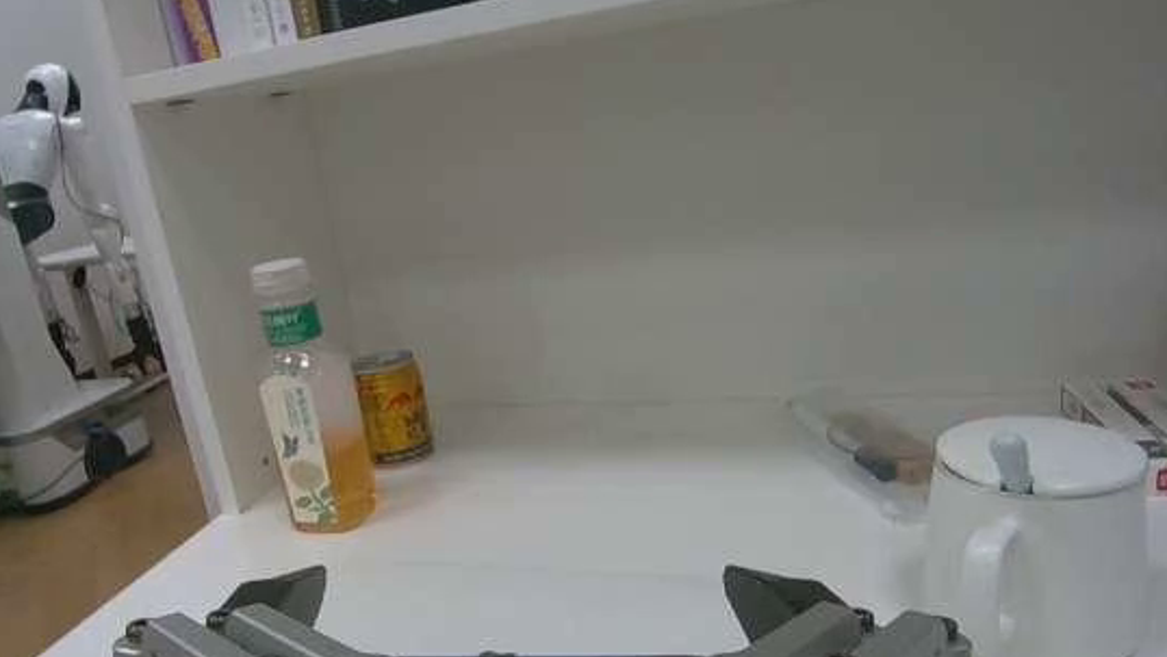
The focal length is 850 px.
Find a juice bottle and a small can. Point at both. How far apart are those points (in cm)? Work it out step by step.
Juice bottle: at (309, 395), depth ≈ 60.6 cm
Small can: at (389, 387), depth ≈ 72.2 cm
Difference in the image plane ≈ 4.5 cm
Depth difference = 72.2 − 60.6 = 11.6 cm
Distance = √(difference in the image plane² + depth difference²) = √(4.5² + 11.6²) = 12.4 cm
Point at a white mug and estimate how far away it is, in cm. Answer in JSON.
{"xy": [1035, 564], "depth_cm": 37.0}
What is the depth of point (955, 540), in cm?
40.0
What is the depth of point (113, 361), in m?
4.104
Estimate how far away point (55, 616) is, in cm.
211.9
